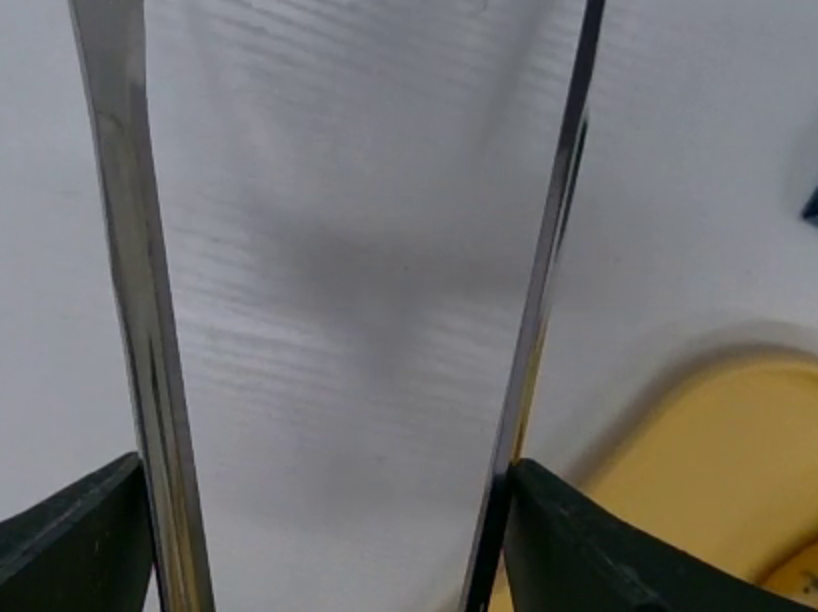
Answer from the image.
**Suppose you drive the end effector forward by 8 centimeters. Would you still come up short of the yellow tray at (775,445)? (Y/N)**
N.

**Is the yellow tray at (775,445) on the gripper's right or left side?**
right

